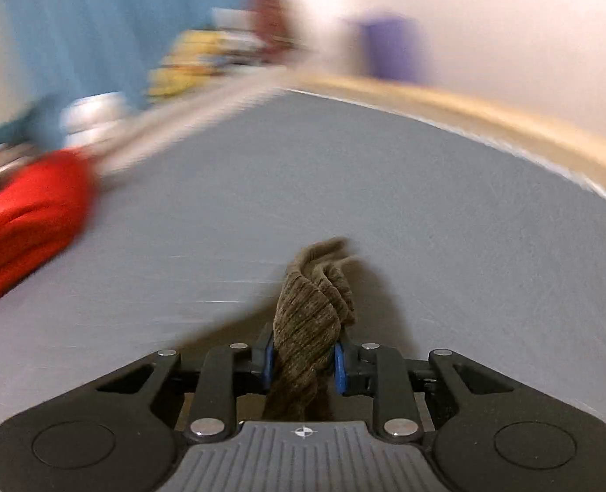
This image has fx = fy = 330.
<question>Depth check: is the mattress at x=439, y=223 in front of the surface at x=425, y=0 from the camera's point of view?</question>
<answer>yes</answer>
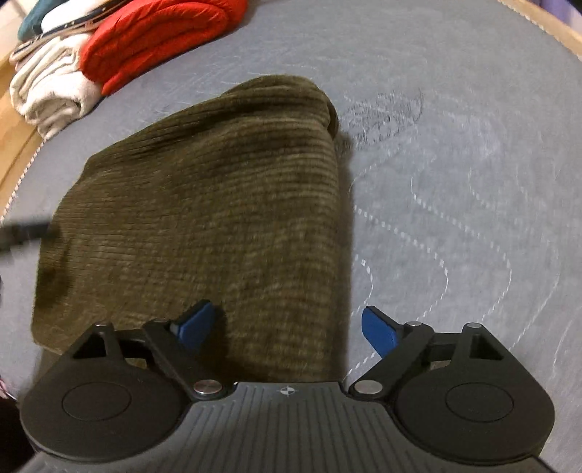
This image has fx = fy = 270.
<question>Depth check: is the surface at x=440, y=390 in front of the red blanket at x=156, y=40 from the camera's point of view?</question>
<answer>yes</answer>
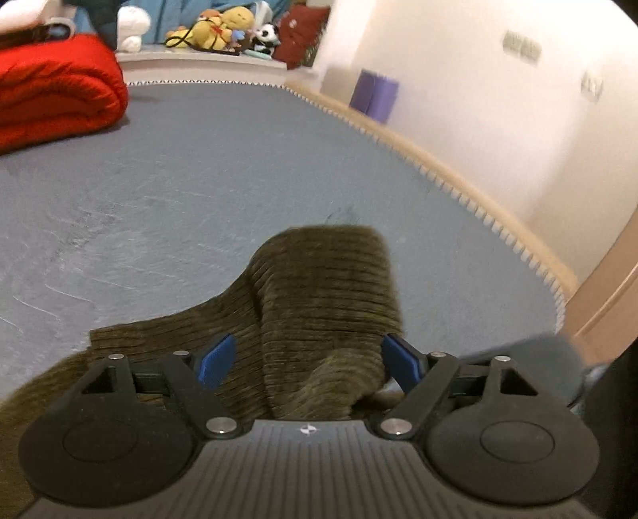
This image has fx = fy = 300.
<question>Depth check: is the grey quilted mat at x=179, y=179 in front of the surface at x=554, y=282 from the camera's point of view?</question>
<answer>yes</answer>
